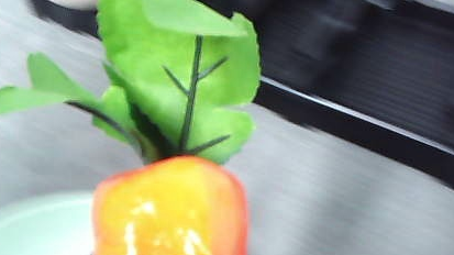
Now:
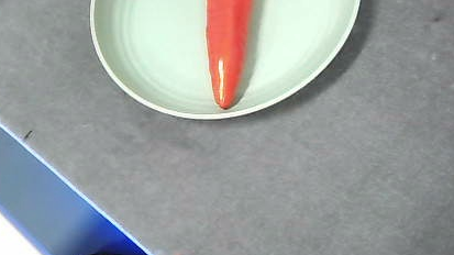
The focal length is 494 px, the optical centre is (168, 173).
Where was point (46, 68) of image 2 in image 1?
out of view
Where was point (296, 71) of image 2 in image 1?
out of view
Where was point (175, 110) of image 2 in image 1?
out of view
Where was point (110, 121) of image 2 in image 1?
out of view
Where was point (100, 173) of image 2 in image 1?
out of view
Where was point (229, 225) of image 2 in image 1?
out of view
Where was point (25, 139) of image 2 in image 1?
out of view
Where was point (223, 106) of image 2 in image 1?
out of view
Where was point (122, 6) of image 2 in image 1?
out of view
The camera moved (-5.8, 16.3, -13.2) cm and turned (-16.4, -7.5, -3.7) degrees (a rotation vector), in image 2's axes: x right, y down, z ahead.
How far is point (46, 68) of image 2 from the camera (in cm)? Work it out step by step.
In image 1: out of view, so can't triangulate
Depth ≈ 41.0 cm
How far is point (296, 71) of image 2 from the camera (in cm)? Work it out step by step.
In image 1: out of view, so can't triangulate
Depth ≈ 34.9 cm
